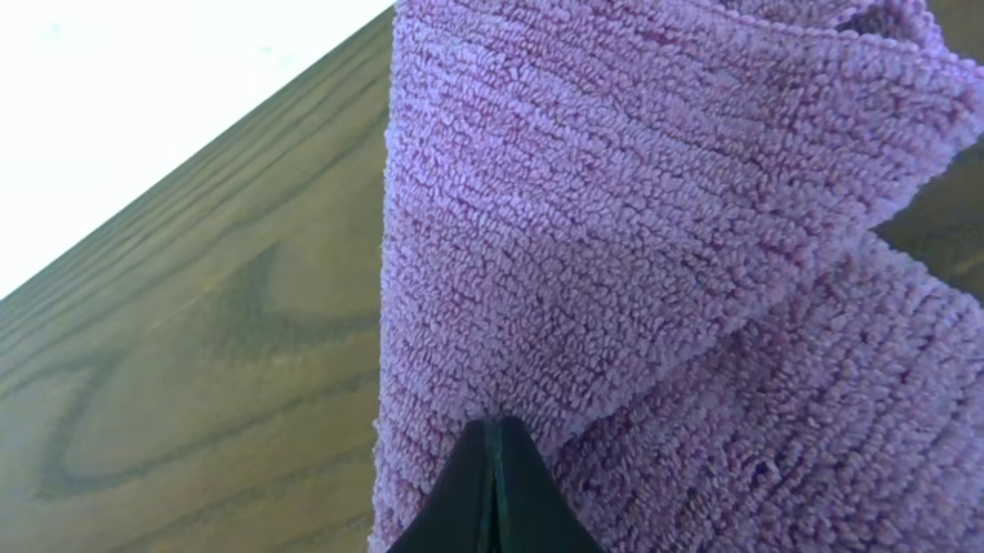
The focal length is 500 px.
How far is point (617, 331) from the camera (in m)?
0.090
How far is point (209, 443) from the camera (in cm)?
14.8
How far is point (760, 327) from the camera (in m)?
0.086
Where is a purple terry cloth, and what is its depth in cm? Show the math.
Location: (657, 151)
Endpoints: (382, 276), (930, 276)
Size in the image = 930 - 382 = 548 px
Physical size ≈ 10.1 cm
Distance from the camera = focal length · physical size / size in the image = 500 · 10.1 / 548 = 9.2 cm
